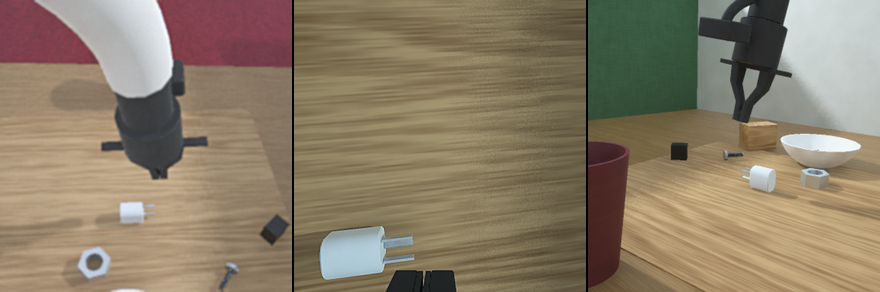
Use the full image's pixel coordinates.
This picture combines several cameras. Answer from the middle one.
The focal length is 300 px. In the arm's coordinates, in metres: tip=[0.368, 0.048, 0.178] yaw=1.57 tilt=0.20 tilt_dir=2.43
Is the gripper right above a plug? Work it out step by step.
Plug: pixel (360, 251)
Where the gripper would land: (418, 223)
Error right in the image ~ -0.034 m
Error up in the image ~ -0.007 m
Image right, in the arm's axes = (cos(yaw), sin(yaw)) = (cos(1.57), sin(1.57)) = (0.001, 1.000)
Image up, in the arm's axes = (-sin(yaw), cos(yaw)) = (-1.000, 0.001)
Move = error right * image right + error up * image up = -0.034 * (0.001, 1.000) + (-0.007) * (-1.000, 0.001) = (0.007, -0.034) m
Goal = tip + move = (0.368, 0.048) + (0.007, -0.034) = (0.375, 0.014) m
Length of the move = sqrt(0.007**2 + (-0.034)**2) = 0.035 m
Lined up (within 0.02 m)? 0.035 >= 0.02, so no
